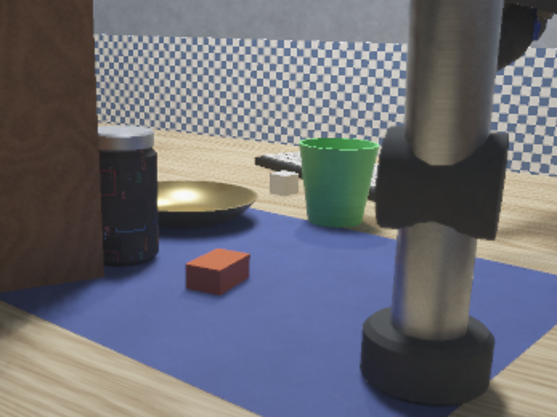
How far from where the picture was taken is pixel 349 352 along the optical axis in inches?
18.59

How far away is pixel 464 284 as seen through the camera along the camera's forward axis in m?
0.406

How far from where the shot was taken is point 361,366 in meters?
0.432

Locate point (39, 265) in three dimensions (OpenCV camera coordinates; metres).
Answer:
(-0.190, 0.045, 0.568)

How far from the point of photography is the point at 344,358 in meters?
0.462

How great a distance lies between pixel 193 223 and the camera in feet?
2.403

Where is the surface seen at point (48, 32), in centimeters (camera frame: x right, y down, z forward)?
(-16.9, -12.9, 53.7)

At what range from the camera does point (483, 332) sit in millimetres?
422

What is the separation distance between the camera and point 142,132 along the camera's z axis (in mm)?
614

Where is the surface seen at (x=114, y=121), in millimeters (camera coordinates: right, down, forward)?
(-352, -187, 1560)

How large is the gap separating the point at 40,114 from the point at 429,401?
1.146ft

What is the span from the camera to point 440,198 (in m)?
0.383

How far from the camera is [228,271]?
1.887 ft
